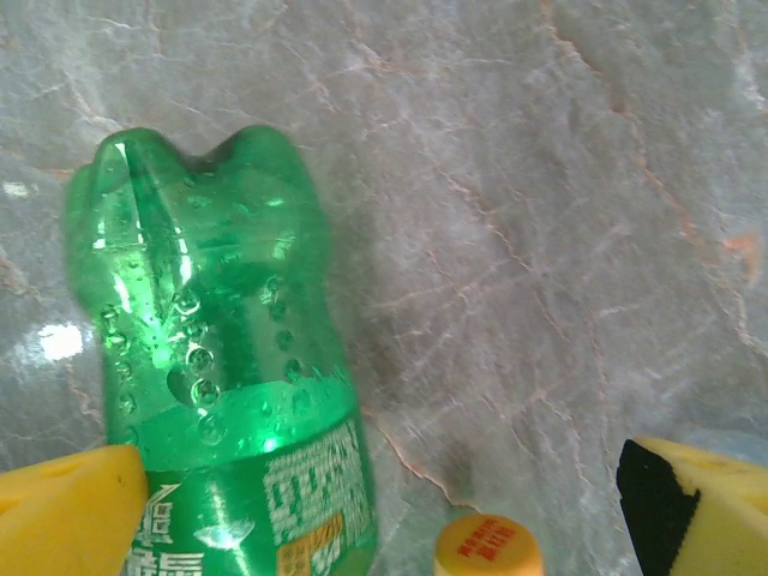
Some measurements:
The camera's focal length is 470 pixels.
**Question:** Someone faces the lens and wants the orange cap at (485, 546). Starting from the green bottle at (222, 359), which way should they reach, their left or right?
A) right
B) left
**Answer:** B

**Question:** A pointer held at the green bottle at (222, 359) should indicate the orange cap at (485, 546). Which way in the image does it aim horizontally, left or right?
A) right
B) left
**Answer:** A

